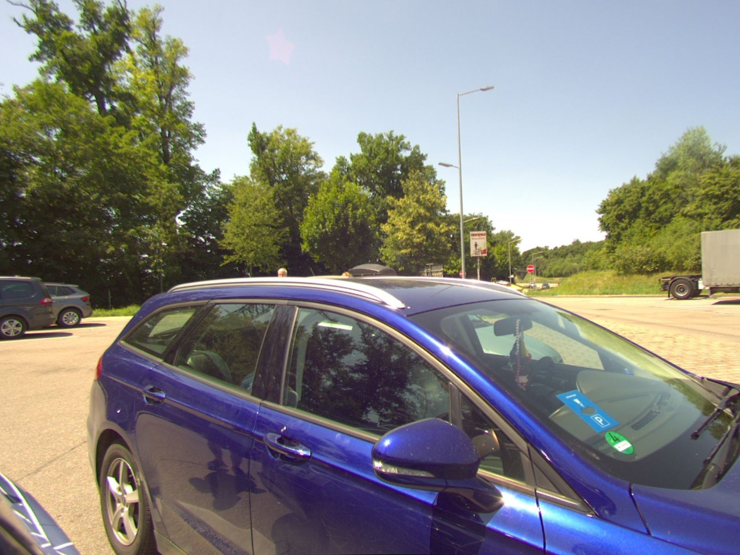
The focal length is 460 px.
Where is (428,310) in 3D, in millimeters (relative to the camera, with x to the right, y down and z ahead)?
(319, 169, 2470)

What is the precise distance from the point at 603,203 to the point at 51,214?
159 feet

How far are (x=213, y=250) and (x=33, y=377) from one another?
32005 millimetres

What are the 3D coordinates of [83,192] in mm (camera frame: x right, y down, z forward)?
(-15317, -4431, 25501)

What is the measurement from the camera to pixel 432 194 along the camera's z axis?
2432 cm

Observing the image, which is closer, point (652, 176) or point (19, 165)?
point (19, 165)

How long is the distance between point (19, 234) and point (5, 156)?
4.67 meters

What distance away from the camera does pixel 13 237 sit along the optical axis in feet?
78.3

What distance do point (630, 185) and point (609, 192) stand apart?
12.1 feet

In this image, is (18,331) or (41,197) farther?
(41,197)

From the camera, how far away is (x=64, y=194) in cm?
2824

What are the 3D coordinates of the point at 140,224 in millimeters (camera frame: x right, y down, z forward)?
(-13148, -2966, 27180)

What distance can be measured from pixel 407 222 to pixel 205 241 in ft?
77.0

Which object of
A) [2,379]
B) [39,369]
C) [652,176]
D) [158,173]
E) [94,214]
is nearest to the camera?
[2,379]

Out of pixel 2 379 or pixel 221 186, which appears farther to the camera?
pixel 221 186

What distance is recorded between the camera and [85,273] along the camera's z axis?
2794cm

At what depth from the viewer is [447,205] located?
2387 cm

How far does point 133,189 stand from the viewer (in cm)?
2809

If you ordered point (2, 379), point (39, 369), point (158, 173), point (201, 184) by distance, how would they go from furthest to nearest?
point (201, 184) → point (158, 173) → point (39, 369) → point (2, 379)

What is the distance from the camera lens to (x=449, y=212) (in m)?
24.2

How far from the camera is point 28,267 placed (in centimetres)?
2526

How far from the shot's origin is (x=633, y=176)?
4674 cm

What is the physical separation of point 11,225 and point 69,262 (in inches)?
148
